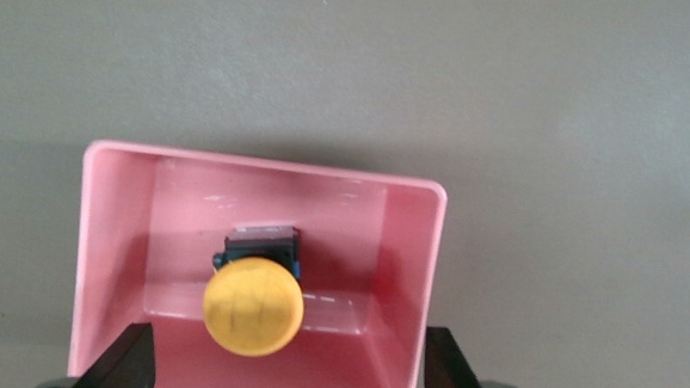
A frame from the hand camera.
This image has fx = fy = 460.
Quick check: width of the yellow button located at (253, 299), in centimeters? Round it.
4 centimeters.
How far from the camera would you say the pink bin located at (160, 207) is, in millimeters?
250 millimeters.
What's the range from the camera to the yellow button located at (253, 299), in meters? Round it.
0.18 meters.
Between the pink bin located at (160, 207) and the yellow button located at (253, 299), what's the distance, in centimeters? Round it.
10 centimeters.
